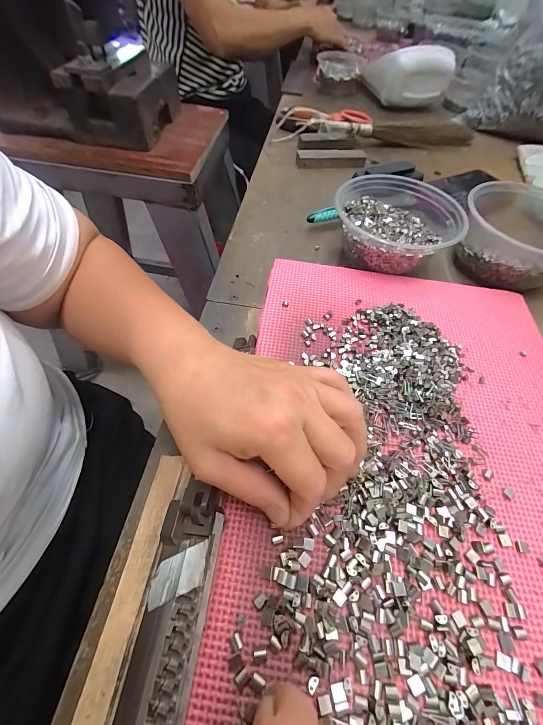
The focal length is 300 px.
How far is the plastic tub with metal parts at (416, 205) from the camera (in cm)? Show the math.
Opposite edges: (341, 224), (469, 224)
Actual size: about 14.3 cm
Size in pixels = 469 - 341 = 128 px
Depth = focal length * actual size / size in pixels = 300 * 14.3 / 128 = 33.5 cm
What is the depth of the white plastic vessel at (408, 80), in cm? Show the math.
Opposite edges: (360, 79), (455, 66)
Actual size: about 20.2 cm
Size in pixels = sqrt((455 - 360)^2 + (79 - 66)^2) = 96 px
Depth = focal length * actual size / size in pixels = 300 * 20.2 / 96 = 63.1 cm
